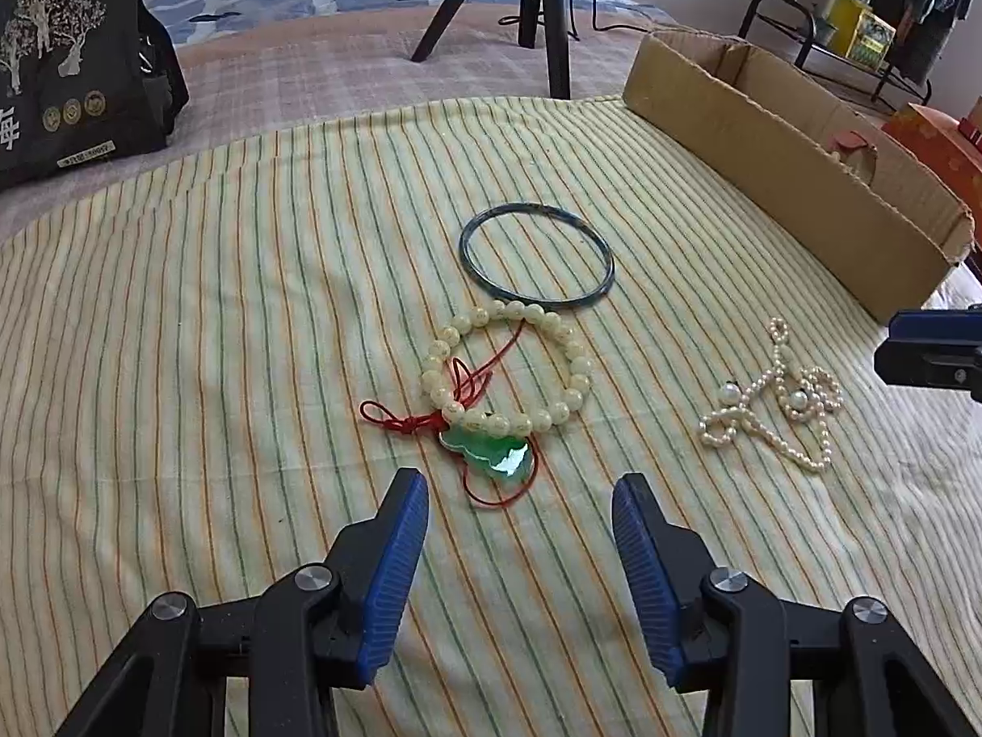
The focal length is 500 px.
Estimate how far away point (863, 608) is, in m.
0.06
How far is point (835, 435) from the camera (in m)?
0.19
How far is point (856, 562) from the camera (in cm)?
15.4
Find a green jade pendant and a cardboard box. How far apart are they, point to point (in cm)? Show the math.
Green jade pendant: pixel (497, 458), depth ~ 15.6 cm
Cardboard box: pixel (721, 97), depth ~ 25.6 cm
Offset in the image plane ~ 23.2 cm
Depth offset = 25.6 - 15.6 = 10.0 cm
Total distance = sqrt(offset in the image plane**2 + depth offset**2) = sqrt(23.2**2 + 10.0**2) = 25.3 cm
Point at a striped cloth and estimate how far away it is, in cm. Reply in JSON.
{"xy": [111, 406], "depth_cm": 13.7}
